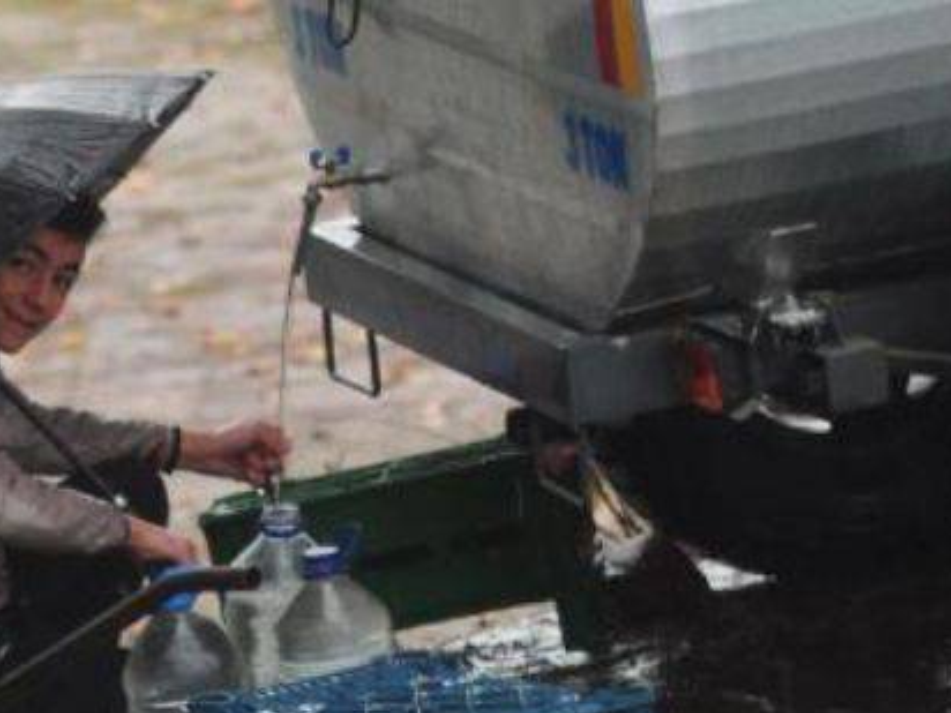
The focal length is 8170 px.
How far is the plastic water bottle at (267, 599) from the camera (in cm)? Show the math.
Edges: (284, 500), (243, 686)
Physical span ≈ 37.4 cm
Apparent span = sqrt((284 - 243)^2 + (686 - 500)^2) = 190 px
Distance = focal length * physical span / apparent span = 8170 * 37.4 / 190 = 1608.2 cm
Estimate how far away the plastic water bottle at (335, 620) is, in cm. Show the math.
Edges: (330, 544), (330, 674)
Physical span ≈ 25.1 cm
Apparent span = 674 - 544 = 130 px
Distance = focal length * physical span / apparent span = 8170 * 25.1 / 130 = 1577.4 cm
